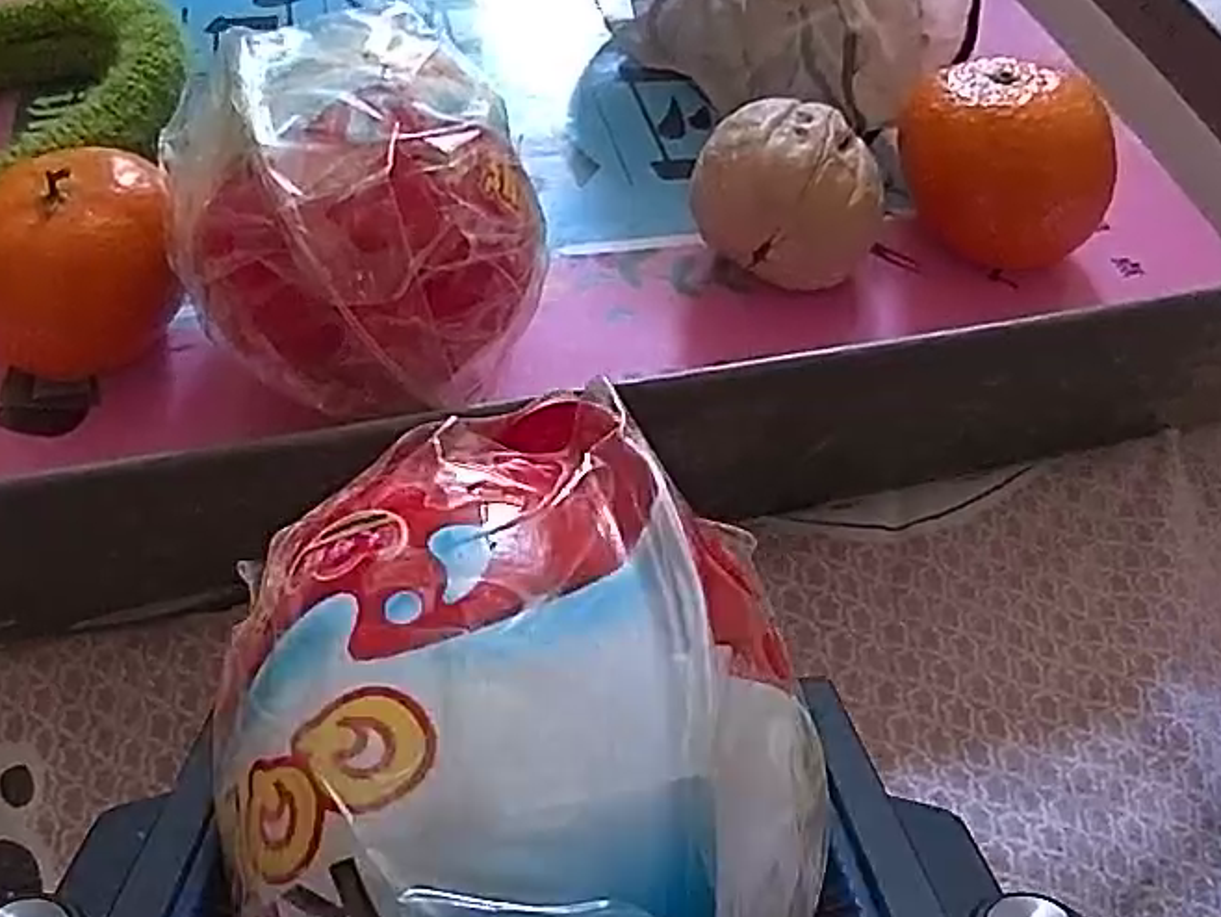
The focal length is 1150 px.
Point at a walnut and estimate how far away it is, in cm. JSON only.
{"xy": [787, 195], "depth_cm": 17.3}
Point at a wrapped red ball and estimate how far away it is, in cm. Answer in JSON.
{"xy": [357, 232], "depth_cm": 13.4}
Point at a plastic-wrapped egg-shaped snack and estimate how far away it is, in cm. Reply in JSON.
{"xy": [524, 864], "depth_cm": 6.7}
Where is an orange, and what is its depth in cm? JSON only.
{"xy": [64, 260], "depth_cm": 15.7}
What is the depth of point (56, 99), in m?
0.225
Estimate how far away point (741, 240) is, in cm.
17.9
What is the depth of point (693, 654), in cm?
7.5
